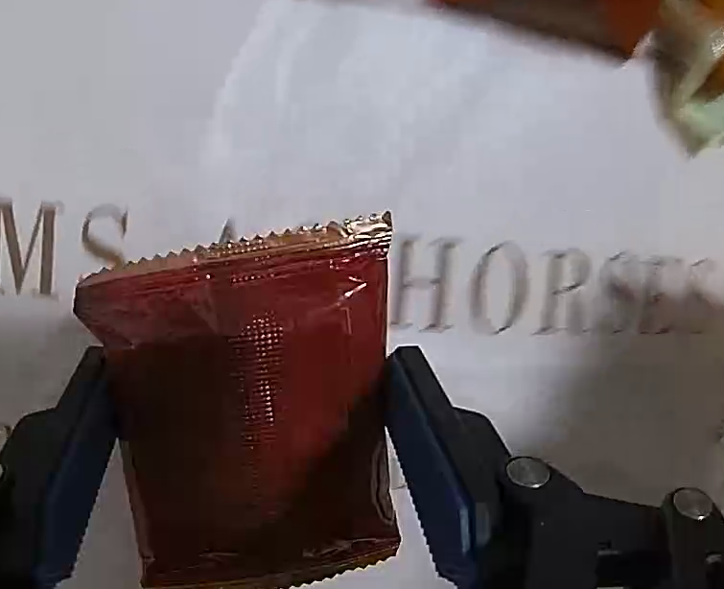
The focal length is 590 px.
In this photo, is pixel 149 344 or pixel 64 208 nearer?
pixel 149 344

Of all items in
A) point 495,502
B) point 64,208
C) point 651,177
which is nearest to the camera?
point 495,502

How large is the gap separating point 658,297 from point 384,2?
0.133 meters

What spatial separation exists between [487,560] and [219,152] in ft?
0.392

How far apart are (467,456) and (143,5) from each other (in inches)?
5.46

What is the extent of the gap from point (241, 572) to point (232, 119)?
0.378 ft

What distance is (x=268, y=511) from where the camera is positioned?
0.121m

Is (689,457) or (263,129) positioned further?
(689,457)

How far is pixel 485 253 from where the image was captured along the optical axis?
0.170m

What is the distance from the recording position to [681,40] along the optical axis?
0.589 ft

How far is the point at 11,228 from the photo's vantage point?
0.460 ft

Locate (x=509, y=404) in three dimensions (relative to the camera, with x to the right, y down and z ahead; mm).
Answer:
(47, 35, 180)

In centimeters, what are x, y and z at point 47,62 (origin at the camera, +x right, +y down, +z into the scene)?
(-8.6, -6.3, 13.6)

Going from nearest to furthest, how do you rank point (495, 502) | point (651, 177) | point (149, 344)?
point (495, 502)
point (149, 344)
point (651, 177)

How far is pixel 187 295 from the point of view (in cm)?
10.7

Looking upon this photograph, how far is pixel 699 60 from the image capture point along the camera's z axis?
179 millimetres

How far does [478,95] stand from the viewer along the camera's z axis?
0.164 metres

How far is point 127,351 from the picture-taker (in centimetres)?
10.6

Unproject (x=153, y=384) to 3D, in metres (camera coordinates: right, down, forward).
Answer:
(-0.039, 0.018, 0.108)

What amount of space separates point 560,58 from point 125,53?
5.19 inches

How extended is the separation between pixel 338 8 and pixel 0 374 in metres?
0.144

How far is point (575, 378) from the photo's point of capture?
184 millimetres

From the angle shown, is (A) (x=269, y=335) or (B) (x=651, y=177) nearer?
(A) (x=269, y=335)
